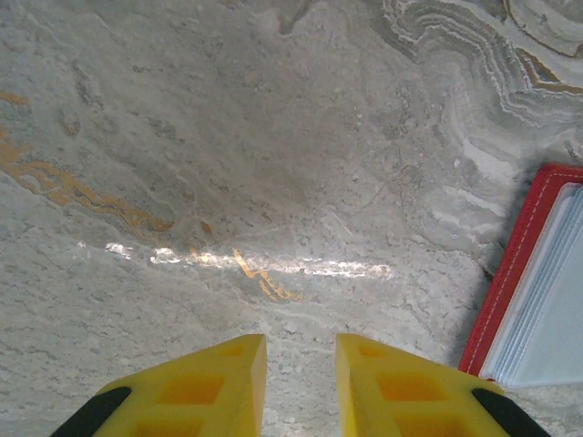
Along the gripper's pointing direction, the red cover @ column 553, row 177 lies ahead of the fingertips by 2.1 in.
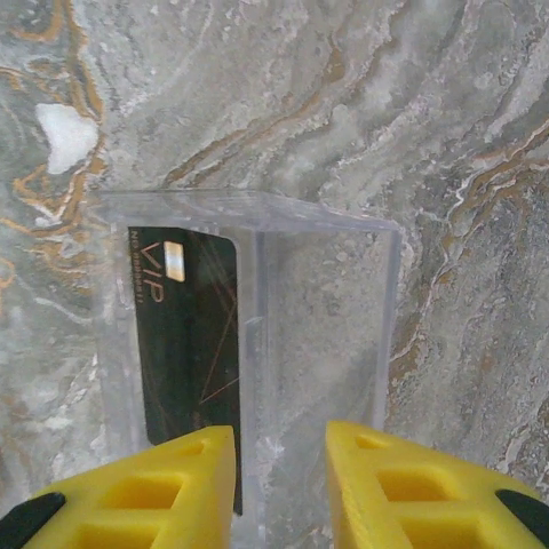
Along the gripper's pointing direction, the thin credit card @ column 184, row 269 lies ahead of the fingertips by 2.1 in.
